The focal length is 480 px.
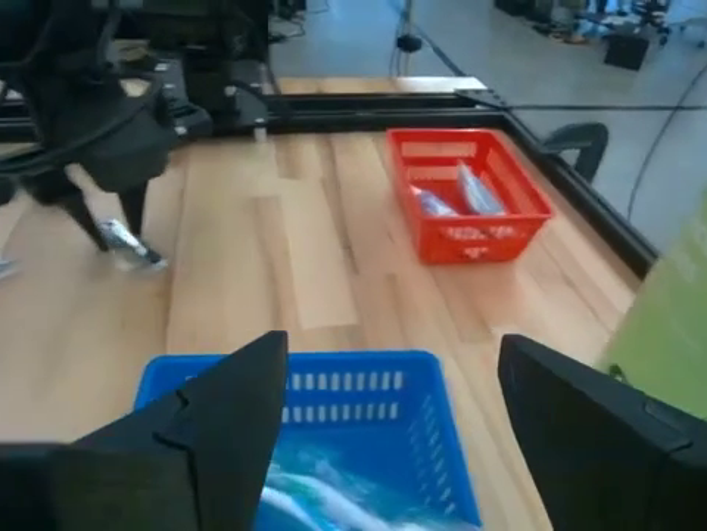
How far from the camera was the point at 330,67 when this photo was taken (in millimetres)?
3206

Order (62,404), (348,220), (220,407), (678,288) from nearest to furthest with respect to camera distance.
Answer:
1. (220,407)
2. (678,288)
3. (62,404)
4. (348,220)

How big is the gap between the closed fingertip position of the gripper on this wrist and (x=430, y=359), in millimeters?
156

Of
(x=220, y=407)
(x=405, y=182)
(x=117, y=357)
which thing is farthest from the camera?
(x=405, y=182)

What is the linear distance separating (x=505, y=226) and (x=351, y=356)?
0.188 m

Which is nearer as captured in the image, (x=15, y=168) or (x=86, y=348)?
(x=15, y=168)

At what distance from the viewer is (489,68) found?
339.1 cm

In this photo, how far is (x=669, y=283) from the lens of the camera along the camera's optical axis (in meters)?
0.241

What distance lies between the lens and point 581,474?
0.074 meters

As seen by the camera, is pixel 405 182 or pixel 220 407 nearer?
pixel 220 407

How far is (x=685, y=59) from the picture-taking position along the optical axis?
152.84 inches

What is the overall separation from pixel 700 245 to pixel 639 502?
0.209m

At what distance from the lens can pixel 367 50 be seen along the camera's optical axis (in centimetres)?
352.9

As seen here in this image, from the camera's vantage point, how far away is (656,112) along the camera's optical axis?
10.049 feet

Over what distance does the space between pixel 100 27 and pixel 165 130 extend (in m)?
0.069

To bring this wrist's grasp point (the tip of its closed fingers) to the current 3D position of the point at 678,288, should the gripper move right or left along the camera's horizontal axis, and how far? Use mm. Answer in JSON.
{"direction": "right", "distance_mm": 150}

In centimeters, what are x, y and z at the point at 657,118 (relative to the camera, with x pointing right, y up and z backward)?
(193.4, 93.2, -300.5)

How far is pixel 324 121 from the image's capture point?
57.9 centimetres

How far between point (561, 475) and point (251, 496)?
0.053 m

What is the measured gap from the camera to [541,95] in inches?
120.98

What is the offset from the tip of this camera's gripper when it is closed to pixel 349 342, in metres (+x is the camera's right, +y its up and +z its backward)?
(-0.014, -0.035, -0.229)

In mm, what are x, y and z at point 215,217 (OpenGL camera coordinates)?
(-126, 44, -438)

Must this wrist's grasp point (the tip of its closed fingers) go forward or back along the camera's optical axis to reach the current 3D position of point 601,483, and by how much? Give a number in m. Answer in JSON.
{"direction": "back", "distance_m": 0.040}

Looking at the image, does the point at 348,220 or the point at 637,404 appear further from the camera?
the point at 348,220

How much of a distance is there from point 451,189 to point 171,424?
46.3 cm

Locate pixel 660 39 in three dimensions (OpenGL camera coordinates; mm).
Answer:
(2641, 1944, -4061)

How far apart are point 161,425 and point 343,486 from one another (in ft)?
0.567
